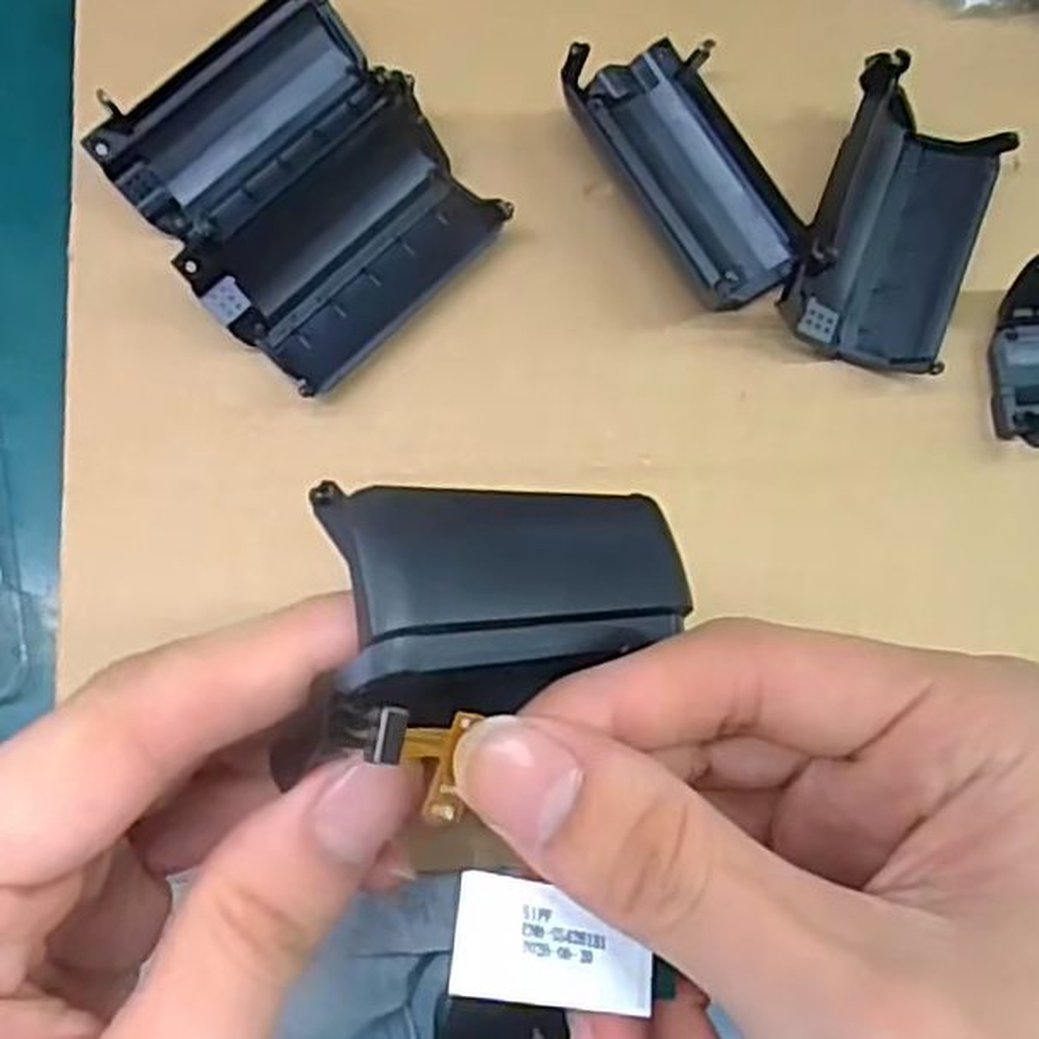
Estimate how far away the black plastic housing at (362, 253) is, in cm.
24.9
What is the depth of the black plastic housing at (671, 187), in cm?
26.4
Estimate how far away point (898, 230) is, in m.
0.243
